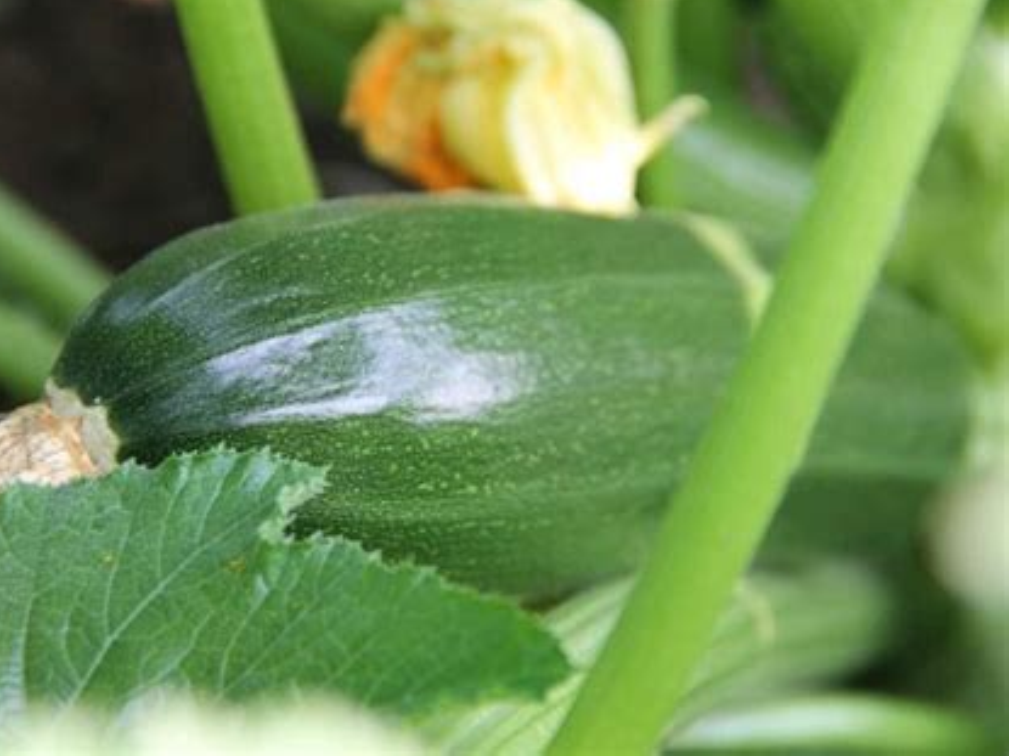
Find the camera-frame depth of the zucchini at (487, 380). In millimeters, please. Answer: 660 millimeters
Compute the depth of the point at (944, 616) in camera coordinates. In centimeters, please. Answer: 87.1 centimeters
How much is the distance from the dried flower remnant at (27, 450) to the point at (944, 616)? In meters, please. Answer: 0.338 meters
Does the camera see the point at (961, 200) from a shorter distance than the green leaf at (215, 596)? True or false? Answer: false
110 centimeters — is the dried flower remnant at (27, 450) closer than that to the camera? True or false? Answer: true
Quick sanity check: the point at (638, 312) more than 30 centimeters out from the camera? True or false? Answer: true
